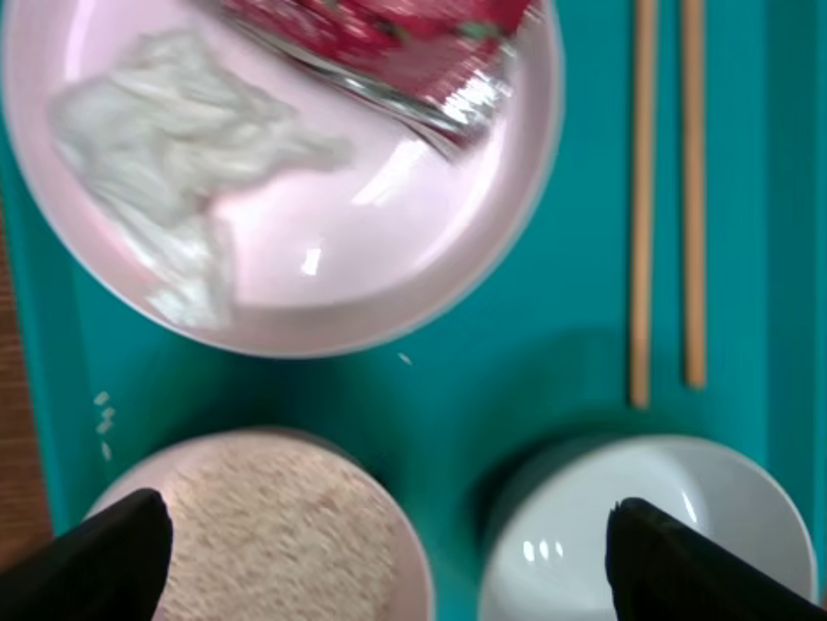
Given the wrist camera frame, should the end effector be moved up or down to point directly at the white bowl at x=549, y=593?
Down.

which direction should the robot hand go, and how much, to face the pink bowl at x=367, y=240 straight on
Left: 0.3 inches, up: 0.1 inches.

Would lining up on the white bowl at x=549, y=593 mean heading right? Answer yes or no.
Yes.

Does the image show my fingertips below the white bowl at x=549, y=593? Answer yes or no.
No.

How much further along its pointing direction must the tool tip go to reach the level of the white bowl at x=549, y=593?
Around 3.6 inches.

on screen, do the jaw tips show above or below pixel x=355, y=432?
Below.

